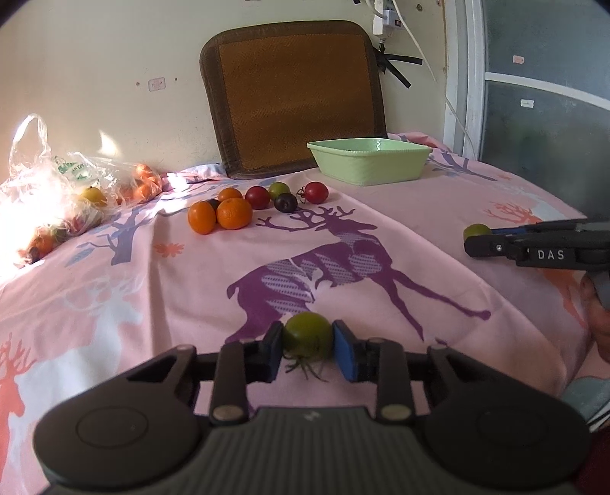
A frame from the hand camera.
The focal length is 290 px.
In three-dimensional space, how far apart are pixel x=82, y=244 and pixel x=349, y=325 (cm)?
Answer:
34.1
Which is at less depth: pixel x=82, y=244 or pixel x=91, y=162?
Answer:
pixel x=82, y=244
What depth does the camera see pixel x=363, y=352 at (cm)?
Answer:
10.7
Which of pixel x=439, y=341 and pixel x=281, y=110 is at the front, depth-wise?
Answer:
pixel x=439, y=341
